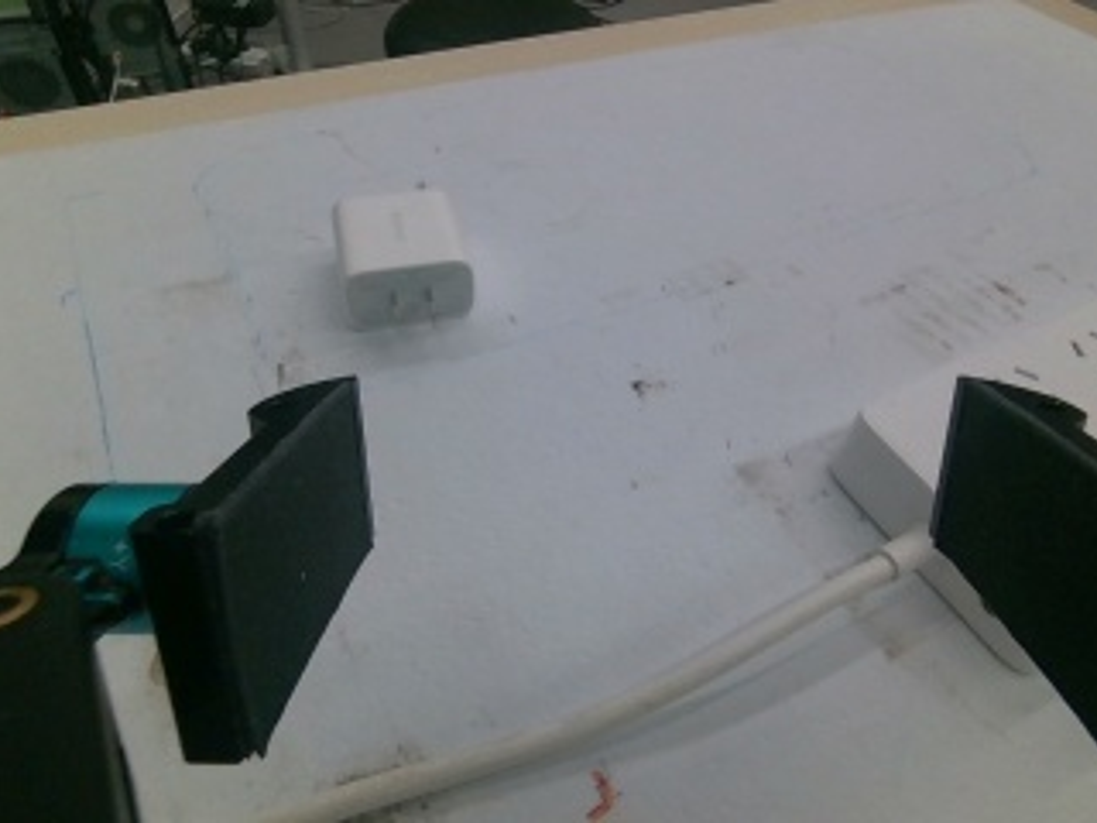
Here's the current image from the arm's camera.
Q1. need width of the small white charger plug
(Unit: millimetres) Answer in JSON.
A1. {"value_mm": 42}

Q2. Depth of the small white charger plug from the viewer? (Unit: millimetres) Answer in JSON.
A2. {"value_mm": 265}

